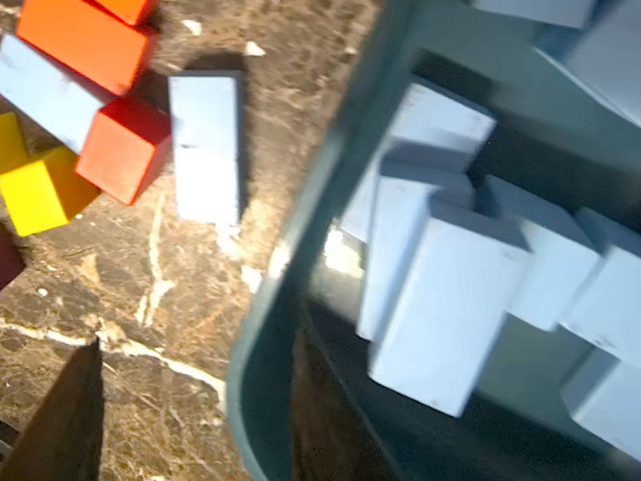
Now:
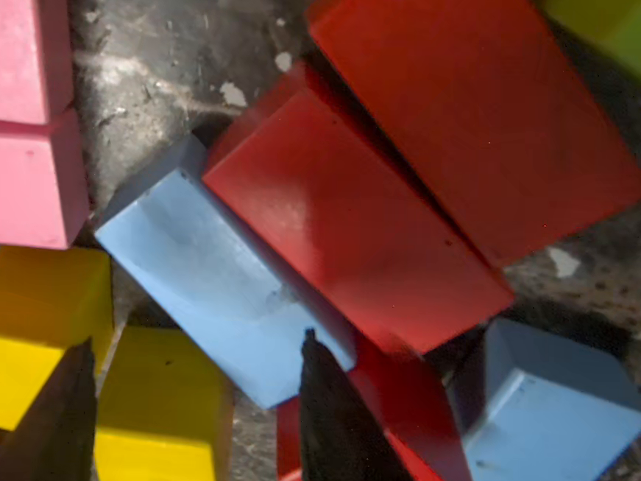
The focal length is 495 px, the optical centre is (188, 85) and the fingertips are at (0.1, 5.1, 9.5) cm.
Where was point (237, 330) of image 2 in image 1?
[57, 107]
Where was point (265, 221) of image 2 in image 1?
[47, 46]
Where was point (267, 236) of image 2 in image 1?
[50, 52]
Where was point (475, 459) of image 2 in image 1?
[179, 143]
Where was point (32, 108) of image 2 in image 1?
out of view
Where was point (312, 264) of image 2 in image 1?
[71, 59]
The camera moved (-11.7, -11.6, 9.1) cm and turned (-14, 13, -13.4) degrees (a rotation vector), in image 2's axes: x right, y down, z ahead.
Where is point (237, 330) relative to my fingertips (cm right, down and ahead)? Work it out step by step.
In image 1: (57, 107)
Lens distortion: small
Corrected for the turn = (57, 107) rotated by (14, -13, 13.4) degrees = (-65, -68)
Shift in y = -68 - 330 = -398 px
Pixels from centre = -68 - 85 = -153 px
Depth = (focal length * move down - pixels from centre * move ahead) / shift = (495 * (-11.6) - (-153) * 9.1) / (-398) = (-5742 - (-1392.3)) / (-398) = -4349.7 / (-398) = 10.9 cm
Right of the camera ≈ 1.1 cm
Down from the camera ≈ 5.0 cm
From the fingertips = (right, down, depth) - fingertips = (1.1, 5.0, 10.9) - (0.1, 5.1, 9.5) = (1.0, -0.1, 1.4) cm
Would the fingertips close on that exact spot? maybe
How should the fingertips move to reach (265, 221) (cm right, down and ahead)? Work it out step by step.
In image 1: (47, 46)
Lens distortion: small
Corrected for the turn = (47, 46) rotated by (14, -13, 13.4) degrees = (-67, -143)
Shift in y = -143 - 221 = -364 px
Pixels from centre = -143 - 85 = -228 px
Depth = (focal length * move down - pixels from centre * move ahead) / shift = (495 * (-11.6) - (-228) * 9.1) / (-364) = (-5742 - (-2074.8)) / (-364) = -3667.2 / (-364) = 10.1 cm
Right of the camera ≈ 1.6 cm
Down from the camera ≈ 2.6 cm
From the fingertips = (right, down, depth) - fingertips = (1.6, 2.6, 10.1) - (0.1, 5.1, 9.5) = (1.5, -2.5, 0.6) cm
Would the fingertips close on that exact spot? no
